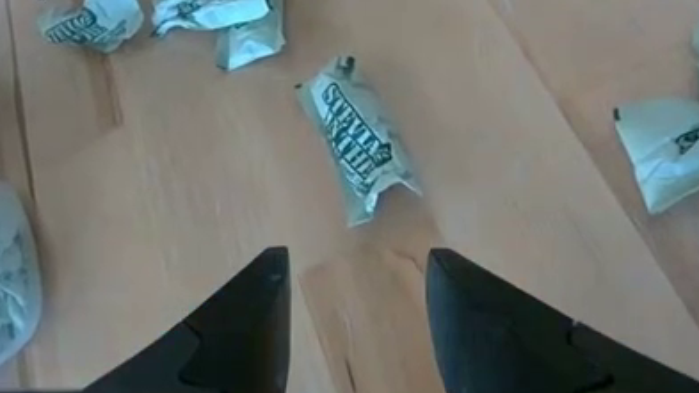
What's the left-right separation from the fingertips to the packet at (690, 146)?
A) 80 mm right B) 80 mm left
A
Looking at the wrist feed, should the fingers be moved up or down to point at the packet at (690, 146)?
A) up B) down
A
